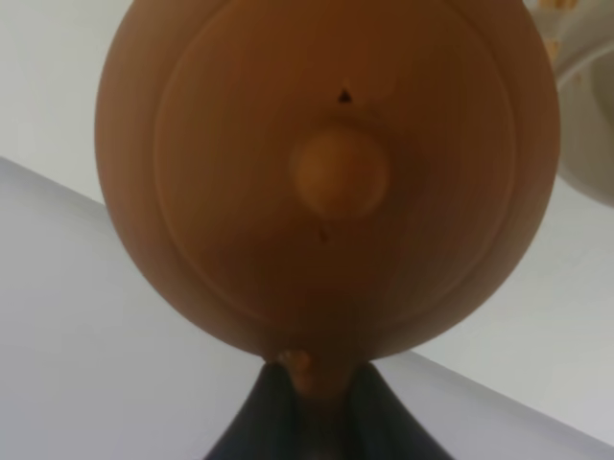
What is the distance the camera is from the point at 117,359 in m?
0.355

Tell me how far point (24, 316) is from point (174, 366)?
94 millimetres

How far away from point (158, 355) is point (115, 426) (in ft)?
0.171

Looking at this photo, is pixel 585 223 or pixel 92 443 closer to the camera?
pixel 585 223

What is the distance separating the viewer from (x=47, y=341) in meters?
0.355

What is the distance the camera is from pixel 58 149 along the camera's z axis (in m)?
0.316

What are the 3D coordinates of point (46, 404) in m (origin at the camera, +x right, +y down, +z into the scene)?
(-0.159, 0.108, 0.361)

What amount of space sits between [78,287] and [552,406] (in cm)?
28.2

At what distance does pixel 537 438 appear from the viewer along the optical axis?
34.1 centimetres

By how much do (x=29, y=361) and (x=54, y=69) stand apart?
0.181 metres

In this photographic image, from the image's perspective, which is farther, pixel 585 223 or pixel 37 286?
pixel 37 286

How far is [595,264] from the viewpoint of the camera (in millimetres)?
248

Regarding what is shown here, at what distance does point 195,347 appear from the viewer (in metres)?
0.351

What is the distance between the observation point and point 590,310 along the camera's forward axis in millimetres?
271

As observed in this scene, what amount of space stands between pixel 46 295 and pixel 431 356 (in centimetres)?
22.8

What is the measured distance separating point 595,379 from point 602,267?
0.086 m

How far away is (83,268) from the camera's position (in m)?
0.349

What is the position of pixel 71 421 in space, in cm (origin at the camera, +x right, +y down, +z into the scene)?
(-14.4, 11.8, 36.1)

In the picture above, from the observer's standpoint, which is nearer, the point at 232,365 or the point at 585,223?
the point at 585,223

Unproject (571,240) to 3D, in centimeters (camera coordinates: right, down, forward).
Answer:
(10.9, 0.5, 24.3)

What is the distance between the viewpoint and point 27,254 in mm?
345
